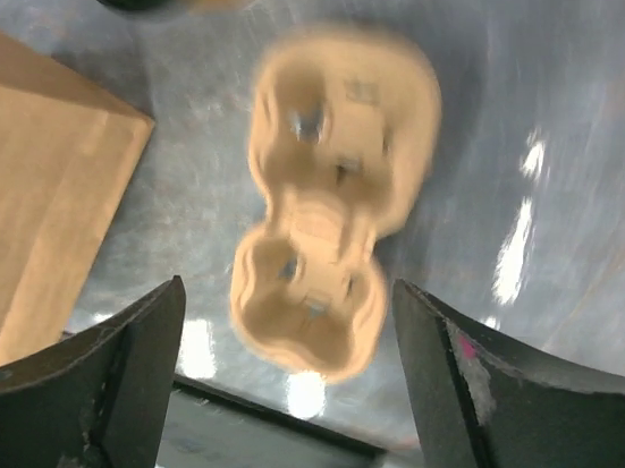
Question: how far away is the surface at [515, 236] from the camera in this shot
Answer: roughly 0.268 m

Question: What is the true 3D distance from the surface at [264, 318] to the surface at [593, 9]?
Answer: roughly 0.262 m

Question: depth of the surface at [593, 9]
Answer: roughly 0.220 m

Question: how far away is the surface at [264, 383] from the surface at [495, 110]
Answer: roughly 0.276 m

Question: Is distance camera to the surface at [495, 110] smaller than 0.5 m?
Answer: yes

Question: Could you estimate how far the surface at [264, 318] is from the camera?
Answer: roughly 0.319 m

